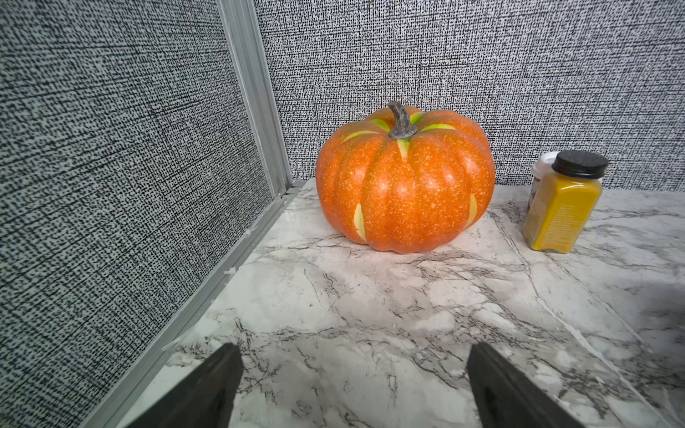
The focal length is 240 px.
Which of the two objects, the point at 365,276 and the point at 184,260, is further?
the point at 184,260

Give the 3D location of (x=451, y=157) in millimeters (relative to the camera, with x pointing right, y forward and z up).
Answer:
(99, 233, 55)

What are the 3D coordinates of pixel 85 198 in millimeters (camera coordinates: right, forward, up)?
(-241, 218, 17)

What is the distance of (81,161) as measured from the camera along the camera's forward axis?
214 millimetres

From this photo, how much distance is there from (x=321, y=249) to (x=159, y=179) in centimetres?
20.5

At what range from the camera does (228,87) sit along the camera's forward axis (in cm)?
36.6

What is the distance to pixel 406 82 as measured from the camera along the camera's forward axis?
396 millimetres

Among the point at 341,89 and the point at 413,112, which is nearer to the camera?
the point at 413,112

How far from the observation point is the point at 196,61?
312mm

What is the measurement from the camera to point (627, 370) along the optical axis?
0.613 feet

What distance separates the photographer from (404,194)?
231mm

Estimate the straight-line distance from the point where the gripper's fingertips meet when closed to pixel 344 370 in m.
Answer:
0.12

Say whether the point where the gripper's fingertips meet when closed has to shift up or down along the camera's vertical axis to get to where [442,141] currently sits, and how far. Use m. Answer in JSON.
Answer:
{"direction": "up", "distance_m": 0.123}

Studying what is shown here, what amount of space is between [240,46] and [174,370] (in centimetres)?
40.7

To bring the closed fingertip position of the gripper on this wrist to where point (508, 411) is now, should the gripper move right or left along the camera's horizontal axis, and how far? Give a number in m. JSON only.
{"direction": "right", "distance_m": 0.047}

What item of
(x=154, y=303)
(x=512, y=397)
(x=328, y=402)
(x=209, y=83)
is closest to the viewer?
(x=512, y=397)

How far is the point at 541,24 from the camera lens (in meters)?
0.33

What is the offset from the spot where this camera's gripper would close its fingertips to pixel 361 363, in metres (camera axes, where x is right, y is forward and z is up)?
(0.010, 0.108, -0.065)

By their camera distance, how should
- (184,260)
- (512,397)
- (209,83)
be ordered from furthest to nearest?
1. (209,83)
2. (184,260)
3. (512,397)

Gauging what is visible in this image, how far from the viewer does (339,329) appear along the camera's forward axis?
227 millimetres

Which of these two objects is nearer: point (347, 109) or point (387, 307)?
point (387, 307)

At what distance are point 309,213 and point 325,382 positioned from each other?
232mm

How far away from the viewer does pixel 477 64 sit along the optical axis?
36.8cm

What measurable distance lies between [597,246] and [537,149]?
185 millimetres

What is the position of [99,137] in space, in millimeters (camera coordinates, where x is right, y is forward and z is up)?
(-235, 224, 70)

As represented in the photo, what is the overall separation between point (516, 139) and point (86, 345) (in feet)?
2.00

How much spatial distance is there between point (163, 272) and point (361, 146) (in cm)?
27.3
